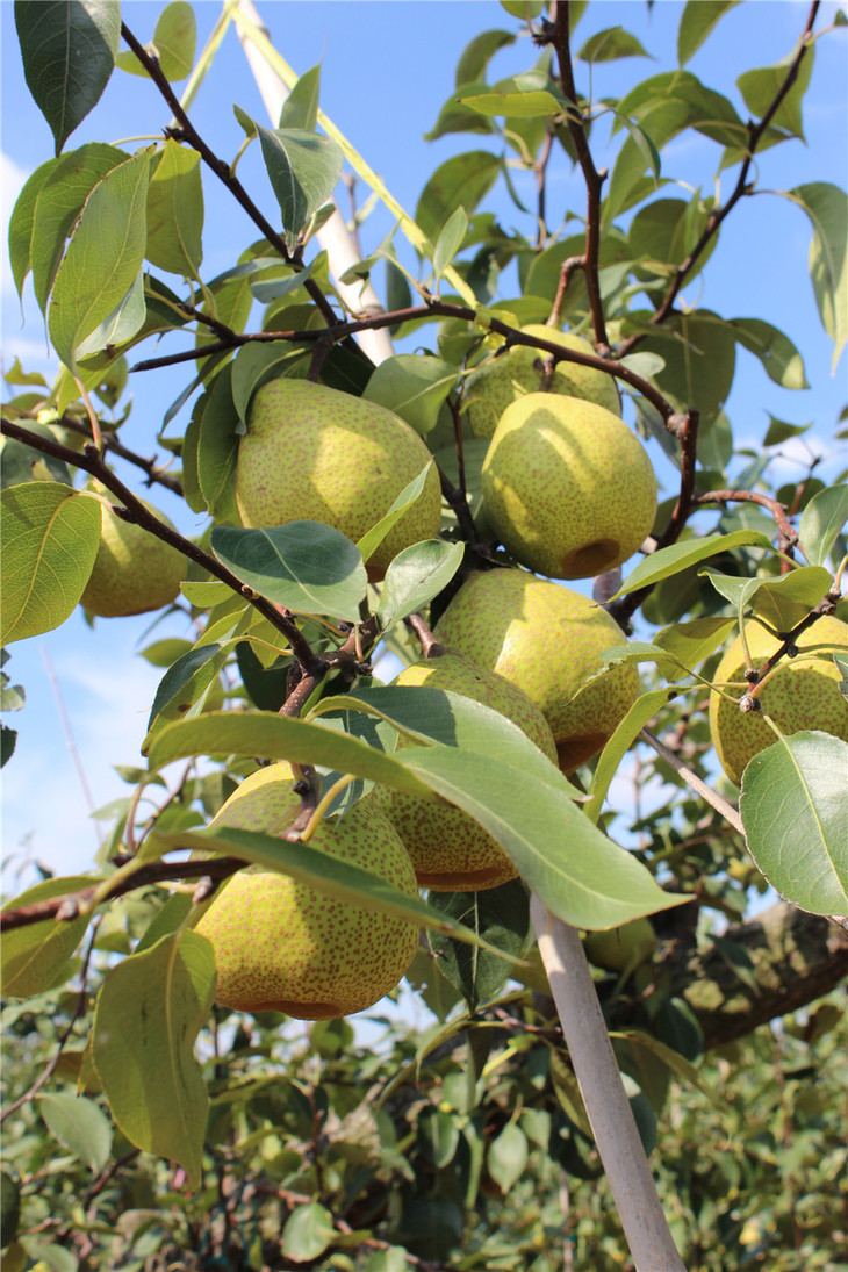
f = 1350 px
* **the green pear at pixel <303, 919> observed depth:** 44.5 centimetres
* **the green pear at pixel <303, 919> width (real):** 7.3 centimetres
